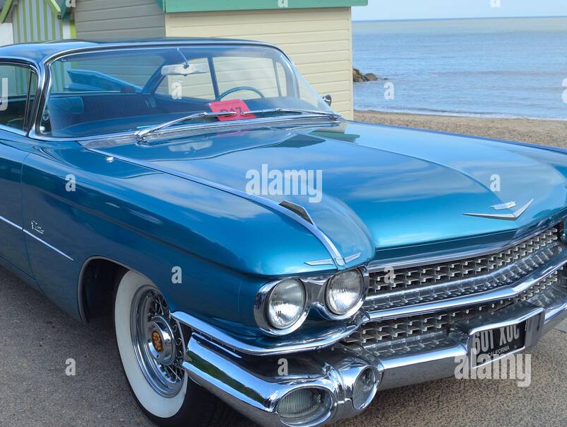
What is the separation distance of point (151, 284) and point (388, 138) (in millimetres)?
1496

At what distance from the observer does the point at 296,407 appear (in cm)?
267

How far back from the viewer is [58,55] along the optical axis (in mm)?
4281

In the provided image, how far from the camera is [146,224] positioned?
2.98 m

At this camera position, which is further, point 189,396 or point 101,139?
point 101,139

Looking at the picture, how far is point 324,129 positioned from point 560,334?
165 cm

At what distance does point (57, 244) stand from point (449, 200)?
1751 millimetres

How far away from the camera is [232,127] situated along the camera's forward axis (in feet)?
13.5

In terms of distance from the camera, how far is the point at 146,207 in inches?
118

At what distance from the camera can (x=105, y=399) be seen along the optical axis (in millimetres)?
3605

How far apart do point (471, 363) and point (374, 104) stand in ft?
80.9

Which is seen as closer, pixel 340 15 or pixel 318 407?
pixel 318 407

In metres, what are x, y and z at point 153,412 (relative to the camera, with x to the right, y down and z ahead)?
(-0.53, 0.81, 3.32)

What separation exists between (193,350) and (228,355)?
0.15 metres

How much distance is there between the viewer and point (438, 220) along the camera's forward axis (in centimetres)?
297

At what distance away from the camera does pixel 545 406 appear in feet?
11.5

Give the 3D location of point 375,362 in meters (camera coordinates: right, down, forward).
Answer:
(0.31, 0.51, 2.78)

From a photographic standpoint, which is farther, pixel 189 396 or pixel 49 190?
pixel 49 190

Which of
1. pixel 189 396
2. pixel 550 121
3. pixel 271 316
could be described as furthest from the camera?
pixel 550 121

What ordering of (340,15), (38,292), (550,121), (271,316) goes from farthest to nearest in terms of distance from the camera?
(550,121) → (340,15) → (38,292) → (271,316)

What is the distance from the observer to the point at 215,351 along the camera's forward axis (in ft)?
8.96

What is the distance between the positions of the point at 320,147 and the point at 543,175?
98 cm

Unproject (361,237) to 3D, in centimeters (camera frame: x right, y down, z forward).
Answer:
(26, 8, 275)
